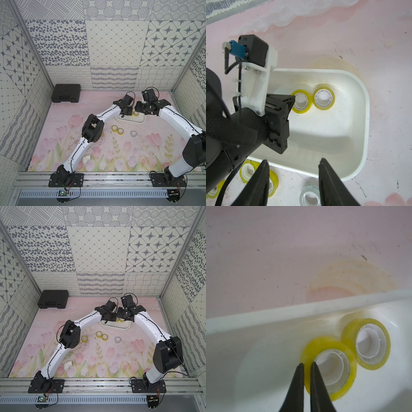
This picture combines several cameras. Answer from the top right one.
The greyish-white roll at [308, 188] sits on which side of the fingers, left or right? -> Right
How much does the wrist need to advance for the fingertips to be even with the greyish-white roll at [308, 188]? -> ~7.8 centimeters
